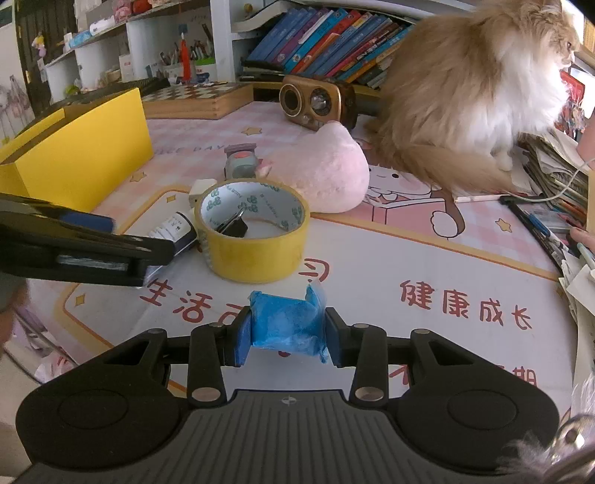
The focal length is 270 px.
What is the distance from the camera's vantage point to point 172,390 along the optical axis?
14.8 centimetres

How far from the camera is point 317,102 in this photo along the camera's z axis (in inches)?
14.99

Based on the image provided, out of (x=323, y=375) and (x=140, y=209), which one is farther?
(x=140, y=209)

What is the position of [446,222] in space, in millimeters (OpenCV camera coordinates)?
(171, -28, 263)

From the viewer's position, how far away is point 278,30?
0.51m

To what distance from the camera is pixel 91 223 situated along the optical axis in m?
0.17

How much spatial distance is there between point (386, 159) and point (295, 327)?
310 millimetres

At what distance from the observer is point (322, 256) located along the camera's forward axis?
0.23 metres

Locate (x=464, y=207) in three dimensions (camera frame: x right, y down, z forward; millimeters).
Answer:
(214, -49, 283)

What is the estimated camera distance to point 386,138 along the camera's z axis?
1.187 ft

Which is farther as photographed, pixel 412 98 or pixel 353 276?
pixel 412 98

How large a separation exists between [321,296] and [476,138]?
0.34 metres

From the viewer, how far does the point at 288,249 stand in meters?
0.20

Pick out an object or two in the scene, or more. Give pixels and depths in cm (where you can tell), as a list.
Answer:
- fluffy cat (465,85): 26.1 cm
- crumpled blue packet (288,326): 13.1 cm
- wooden radio (311,100): 39.3 cm
- printed desk mat (409,260): 22.7 cm
- yellow tape roll (255,232)

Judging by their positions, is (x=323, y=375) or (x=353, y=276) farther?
(x=353, y=276)

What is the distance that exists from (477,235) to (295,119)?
1.110 feet

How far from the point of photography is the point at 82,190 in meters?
0.27

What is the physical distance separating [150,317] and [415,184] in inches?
12.60
